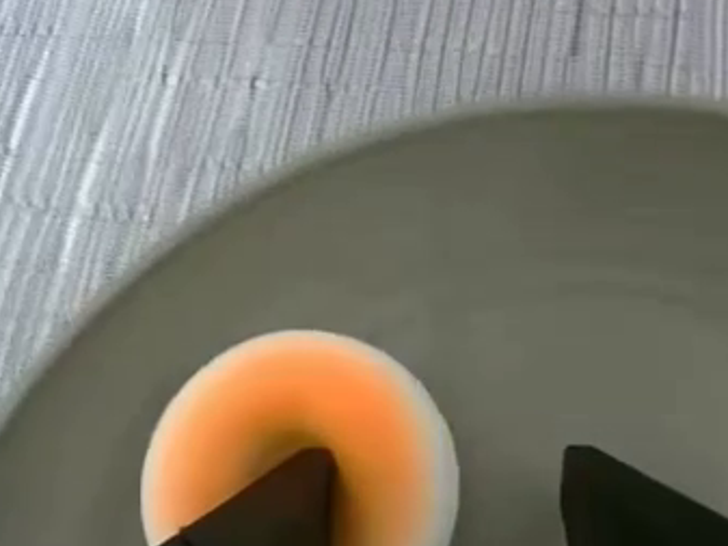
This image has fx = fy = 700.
The move that takes the tool tip to the plate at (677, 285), in its own frame, is 3.8 centimetres to the right, 2.7 centimetres up and 1.8 centimetres forward.
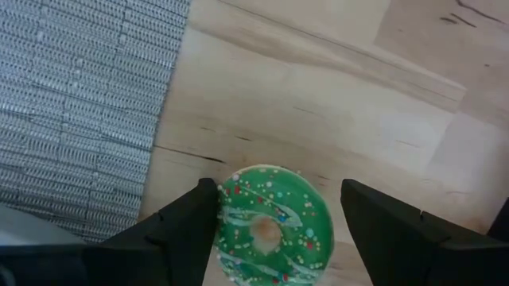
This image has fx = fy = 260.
The move that takes the tool tip to the tiny green donut, in its own frame, is 0.3 centimetres to the left, 1.3 centimetres down and 1.4 centimetres back.
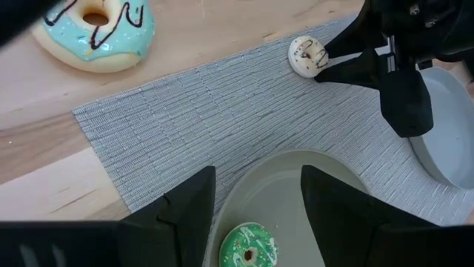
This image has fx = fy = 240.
The move that takes the tool tip to the tiny green donut at (249, 248), in its own frame, is 0.2 centimetres to the left, 9.1 centimetres down and 4.9 centimetres forward.
